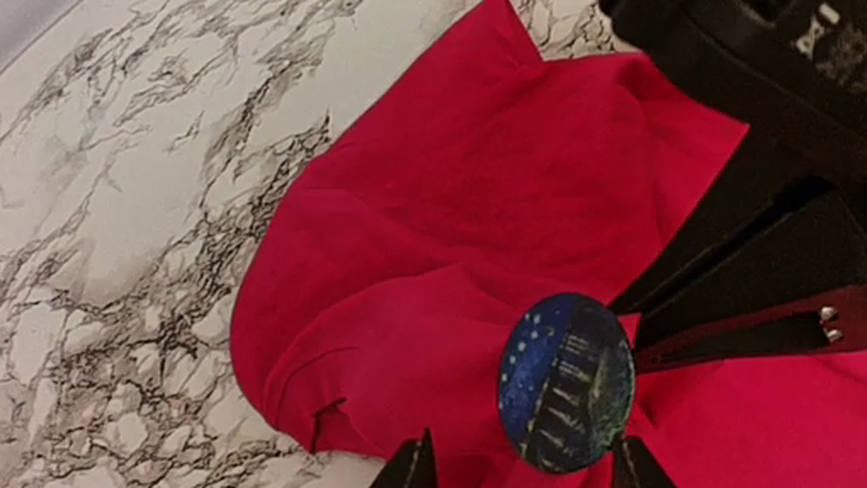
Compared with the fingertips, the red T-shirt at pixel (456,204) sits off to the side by three centimetres to the left.
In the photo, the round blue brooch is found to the right of the gripper.
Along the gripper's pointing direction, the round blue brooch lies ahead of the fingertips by three centimetres.
